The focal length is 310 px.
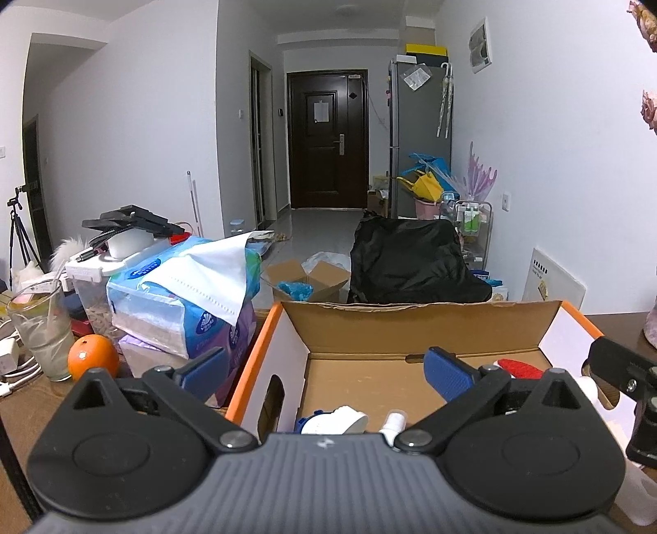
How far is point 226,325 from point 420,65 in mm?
2814

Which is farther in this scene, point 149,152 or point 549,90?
point 149,152

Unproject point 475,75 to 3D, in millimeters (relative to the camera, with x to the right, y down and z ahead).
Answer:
(1037, -1381, 1624)

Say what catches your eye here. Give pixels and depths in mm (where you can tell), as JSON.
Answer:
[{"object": "glass", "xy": [41, 329]}, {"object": "open cardboard box", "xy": [419, 325], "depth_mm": 298}, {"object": "red brush", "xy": [518, 368], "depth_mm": 231}]

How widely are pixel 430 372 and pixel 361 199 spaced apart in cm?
444.3

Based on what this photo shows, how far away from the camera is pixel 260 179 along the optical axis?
341.0 cm

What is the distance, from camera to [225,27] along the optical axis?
6.289 feet

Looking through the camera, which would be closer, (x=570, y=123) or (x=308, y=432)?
(x=308, y=432)

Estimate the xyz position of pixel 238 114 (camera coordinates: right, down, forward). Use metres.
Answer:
(-0.840, -1.516, 2.552)

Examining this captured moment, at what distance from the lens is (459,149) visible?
2210 millimetres

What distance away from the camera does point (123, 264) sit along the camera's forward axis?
0.262 m

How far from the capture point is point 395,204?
8.941ft

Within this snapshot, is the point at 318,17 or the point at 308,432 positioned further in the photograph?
the point at 318,17

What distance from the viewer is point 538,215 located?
43.58 inches

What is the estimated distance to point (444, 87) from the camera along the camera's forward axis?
2186 mm

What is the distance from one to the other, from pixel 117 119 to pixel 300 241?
2.272 meters

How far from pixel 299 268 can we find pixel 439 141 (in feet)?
5.681

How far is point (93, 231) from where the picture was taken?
260.6 cm
